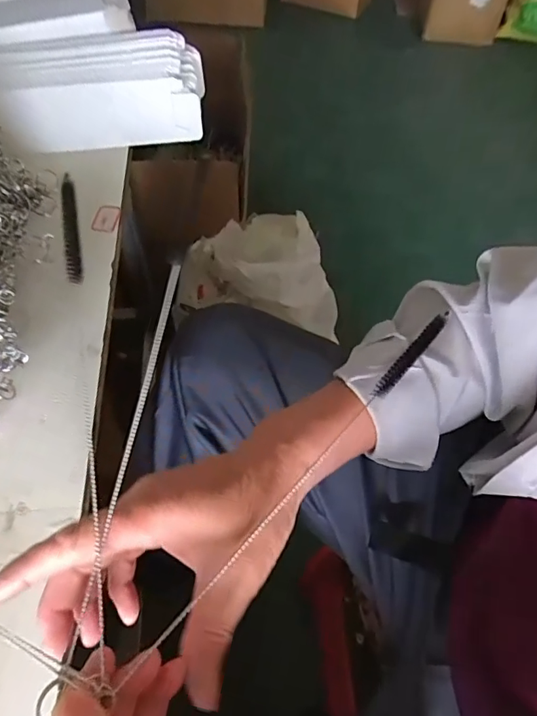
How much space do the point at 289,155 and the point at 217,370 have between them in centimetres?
134.7

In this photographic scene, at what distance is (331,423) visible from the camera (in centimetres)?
29.9

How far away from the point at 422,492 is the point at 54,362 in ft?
1.09

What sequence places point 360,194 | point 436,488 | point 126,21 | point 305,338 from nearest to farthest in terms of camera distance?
point 436,488, point 305,338, point 126,21, point 360,194

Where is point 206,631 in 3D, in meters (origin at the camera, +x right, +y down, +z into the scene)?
(-0.030, 0.133, 0.240)

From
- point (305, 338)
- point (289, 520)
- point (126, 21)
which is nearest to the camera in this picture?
point (289, 520)

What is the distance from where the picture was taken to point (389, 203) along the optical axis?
177.5 cm

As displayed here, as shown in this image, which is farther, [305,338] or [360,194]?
[360,194]

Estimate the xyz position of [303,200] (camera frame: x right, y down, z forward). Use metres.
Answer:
(0.127, -0.571, 1.784)

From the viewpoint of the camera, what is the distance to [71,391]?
1.310 feet

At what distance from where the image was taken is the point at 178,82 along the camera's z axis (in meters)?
0.56

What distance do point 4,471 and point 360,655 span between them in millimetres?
389

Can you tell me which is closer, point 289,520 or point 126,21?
point 289,520

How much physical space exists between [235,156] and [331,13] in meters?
1.31

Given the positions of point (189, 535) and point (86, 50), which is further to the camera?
point (86, 50)

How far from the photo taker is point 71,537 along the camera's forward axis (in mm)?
237

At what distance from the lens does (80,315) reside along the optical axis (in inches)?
17.22

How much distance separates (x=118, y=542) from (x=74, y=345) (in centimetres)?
22.6

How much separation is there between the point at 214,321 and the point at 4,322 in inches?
7.96

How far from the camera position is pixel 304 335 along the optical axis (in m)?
0.51

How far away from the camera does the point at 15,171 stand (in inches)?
19.38

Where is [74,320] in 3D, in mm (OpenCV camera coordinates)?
(-171, -33, 435)

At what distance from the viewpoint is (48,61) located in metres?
0.54
